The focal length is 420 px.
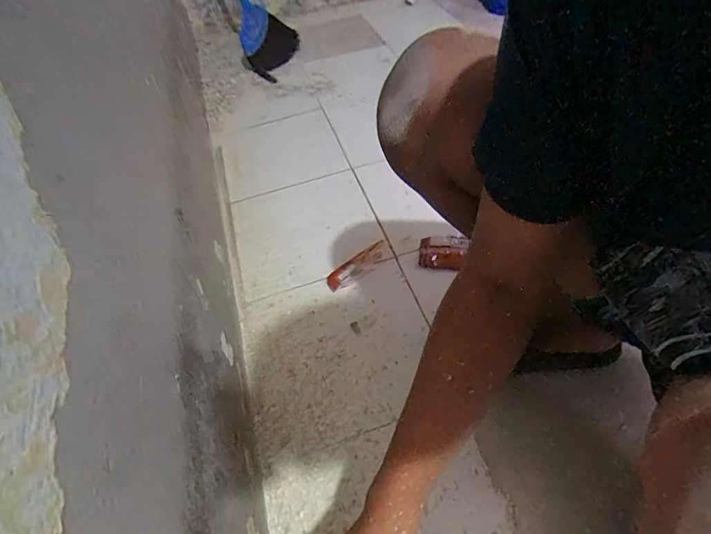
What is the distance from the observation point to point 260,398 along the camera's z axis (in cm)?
67.6

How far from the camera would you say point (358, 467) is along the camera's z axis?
594 mm

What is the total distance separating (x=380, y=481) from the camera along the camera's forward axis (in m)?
0.370

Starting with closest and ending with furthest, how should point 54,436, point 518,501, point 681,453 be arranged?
point 681,453
point 54,436
point 518,501

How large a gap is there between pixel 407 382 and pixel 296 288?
0.289 meters

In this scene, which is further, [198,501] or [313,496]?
[313,496]

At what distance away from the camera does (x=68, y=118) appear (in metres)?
0.641

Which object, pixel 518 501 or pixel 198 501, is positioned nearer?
pixel 198 501

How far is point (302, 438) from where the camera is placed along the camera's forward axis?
62.8cm

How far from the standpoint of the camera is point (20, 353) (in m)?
0.208

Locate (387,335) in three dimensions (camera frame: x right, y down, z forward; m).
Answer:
(0.056, 0.118, 0.724)

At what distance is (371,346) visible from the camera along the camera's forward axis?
2.348ft

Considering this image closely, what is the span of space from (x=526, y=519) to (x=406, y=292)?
0.390 metres

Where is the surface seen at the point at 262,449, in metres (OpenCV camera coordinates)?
(-0.136, 0.268, 0.620)

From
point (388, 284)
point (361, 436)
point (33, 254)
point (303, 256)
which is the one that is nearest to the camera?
point (33, 254)

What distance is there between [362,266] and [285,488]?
402 mm

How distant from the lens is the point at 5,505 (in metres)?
0.174

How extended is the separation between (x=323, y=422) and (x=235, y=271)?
1.198 ft

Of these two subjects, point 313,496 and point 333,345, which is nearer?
point 313,496

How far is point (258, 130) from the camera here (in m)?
1.285

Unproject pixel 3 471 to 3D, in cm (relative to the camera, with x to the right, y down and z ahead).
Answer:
(-14.8, 8.6, 17.8)

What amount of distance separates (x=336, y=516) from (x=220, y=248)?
19.98 inches

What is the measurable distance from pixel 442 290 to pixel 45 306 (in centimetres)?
62.5
